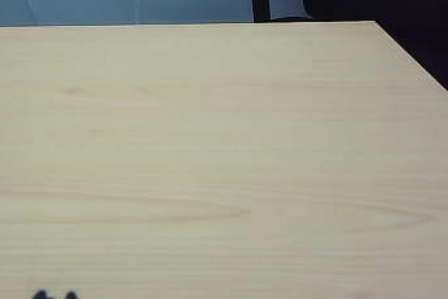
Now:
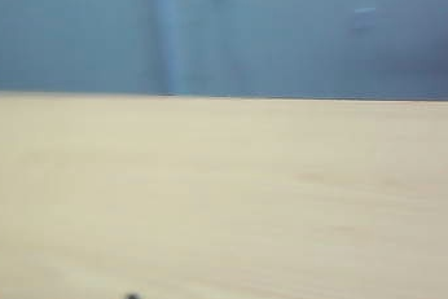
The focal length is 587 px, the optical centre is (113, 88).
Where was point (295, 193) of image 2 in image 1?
[57, 106]
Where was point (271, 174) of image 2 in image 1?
[36, 91]
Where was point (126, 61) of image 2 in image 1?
out of view
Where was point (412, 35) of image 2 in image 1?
out of view
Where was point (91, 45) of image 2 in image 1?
out of view
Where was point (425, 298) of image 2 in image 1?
[161, 179]
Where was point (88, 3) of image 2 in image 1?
out of view
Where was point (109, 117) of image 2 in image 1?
out of view
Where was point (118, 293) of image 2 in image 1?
out of view
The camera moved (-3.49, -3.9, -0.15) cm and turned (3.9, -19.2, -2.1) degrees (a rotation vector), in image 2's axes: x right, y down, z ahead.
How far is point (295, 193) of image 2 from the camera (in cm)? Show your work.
Match in image 1: (57, 106)
Lens distortion: small
Without the rotation = (57, 106) rotated by (-3.9, 19.2, 2.1) degrees = (255, 149)
Parallax in y = 149 − 193 = -44 px
Pixels from centre = 149 − 88 = 61 px
Depth = (focal length × move down − pixels from centre × move ahead) / parallax = (587 × (-3.9) − 61 × (-0.15)) / (-44) = (-2289.3 − (-9.15)) / (-44) = -2280.15 / (-44) = 51.8 cm
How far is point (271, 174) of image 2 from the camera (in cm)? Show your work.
Match in image 1: (36, 91)
Lens distortion: small
Without the rotation = (36, 91) rotated by (-3.9, 19.2, 2.1) degrees = (234, 133)
Parallax in y = 133 − 174 = -41 px
Pixels from centre = 133 − 88 = 45 px
Depth = (focal length × move down − pixels from centre × move ahead) / parallax = (587 × (-3.9) − 45 × (-0.15)) / (-41) = (-2289.3 − (-6.75)) / (-41) = -2282.55 / (-41) = 55.7 cm
